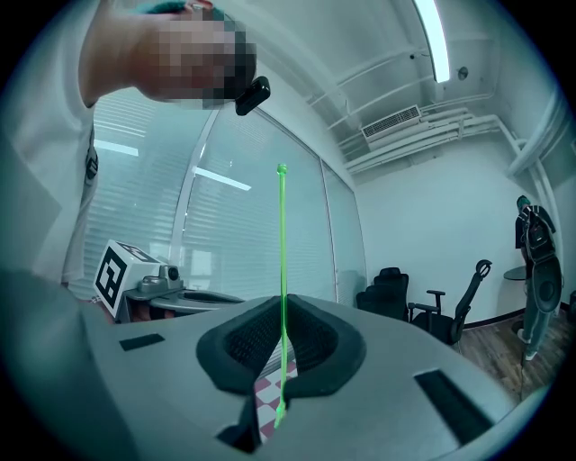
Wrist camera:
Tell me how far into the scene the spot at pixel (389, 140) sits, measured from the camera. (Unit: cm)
152.6
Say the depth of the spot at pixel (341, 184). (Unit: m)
1.742
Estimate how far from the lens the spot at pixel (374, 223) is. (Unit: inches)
79.6
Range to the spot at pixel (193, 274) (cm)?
39.0
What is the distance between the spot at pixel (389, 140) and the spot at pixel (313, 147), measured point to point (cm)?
128.2
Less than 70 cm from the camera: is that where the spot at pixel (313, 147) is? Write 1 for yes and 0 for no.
0
